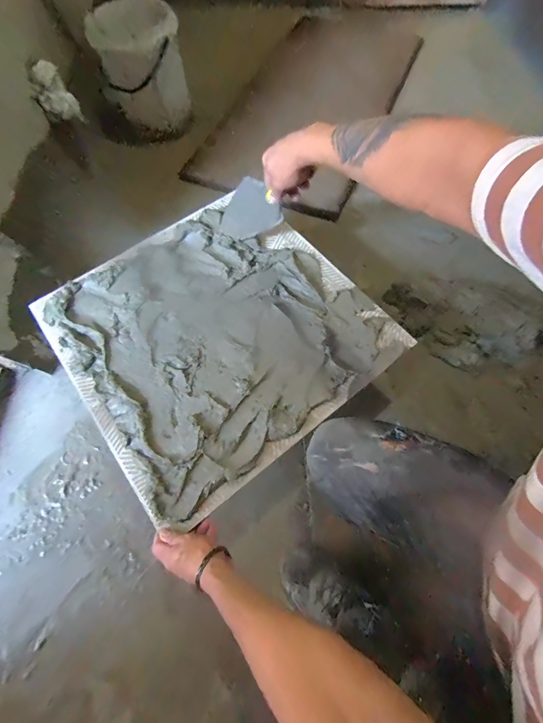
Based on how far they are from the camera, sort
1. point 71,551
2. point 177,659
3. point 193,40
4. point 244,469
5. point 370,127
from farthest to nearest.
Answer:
point 193,40, point 71,551, point 177,659, point 244,469, point 370,127

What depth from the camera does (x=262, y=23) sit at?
1.18 meters

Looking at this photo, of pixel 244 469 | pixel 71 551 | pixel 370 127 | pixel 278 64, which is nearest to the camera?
pixel 370 127

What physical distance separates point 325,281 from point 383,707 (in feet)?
2.14

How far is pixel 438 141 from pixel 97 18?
1269mm

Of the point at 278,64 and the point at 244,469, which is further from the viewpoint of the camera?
the point at 278,64

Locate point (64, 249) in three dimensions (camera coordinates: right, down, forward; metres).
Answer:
(-0.604, -0.327, 0.921)

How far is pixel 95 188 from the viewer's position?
991 mm

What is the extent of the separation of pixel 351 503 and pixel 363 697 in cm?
21.8

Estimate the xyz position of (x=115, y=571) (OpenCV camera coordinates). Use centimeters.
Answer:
(-33.5, 45.1, 67.5)

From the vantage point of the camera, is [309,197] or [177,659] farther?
[309,197]

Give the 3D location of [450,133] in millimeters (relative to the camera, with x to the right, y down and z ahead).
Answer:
(163, -208, 288)

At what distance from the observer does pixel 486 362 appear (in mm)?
803

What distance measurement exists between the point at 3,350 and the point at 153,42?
3.480ft

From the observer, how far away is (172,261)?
0.71 m

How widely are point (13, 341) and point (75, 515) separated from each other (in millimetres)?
448

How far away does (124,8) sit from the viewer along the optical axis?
3.184 feet

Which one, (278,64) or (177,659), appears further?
(278,64)

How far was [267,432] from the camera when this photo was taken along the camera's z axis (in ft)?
1.87

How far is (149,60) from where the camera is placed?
1.05 m

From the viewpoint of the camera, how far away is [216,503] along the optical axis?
535mm

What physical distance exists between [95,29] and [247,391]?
4.052ft

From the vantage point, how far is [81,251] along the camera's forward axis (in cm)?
96.1
